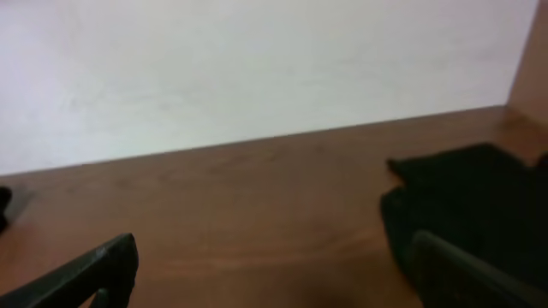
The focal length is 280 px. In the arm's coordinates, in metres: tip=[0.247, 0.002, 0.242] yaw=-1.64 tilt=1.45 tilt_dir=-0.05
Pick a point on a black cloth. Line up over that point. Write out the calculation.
Black cloth: pixel (471, 197)
Where the gripper would land: below the image
Gap right in the image: about 0.267 m
Gap up in the image: about 0.262 m
Image right, in the arm's axes = (cos(yaw), sin(yaw)) = (cos(-1.64), sin(-1.64)) = (-0.069, -0.998)
Image up, in the arm's axes = (-sin(yaw), cos(yaw)) = (0.998, -0.069)
Move = gap right * image right + gap up * image up = 0.267 * (-0.069, -0.998) + 0.262 * (0.998, -0.069) = (0.243, -0.285) m
Target = tip + move = (0.247, 0.002) + (0.243, -0.285) = (0.490, -0.283) m
Length of the move = sqrt(0.243^2 + (-0.285)^2) = 0.375 m
Lined up to begin with (within 0.02 m)? 0.375 >= 0.02, so no
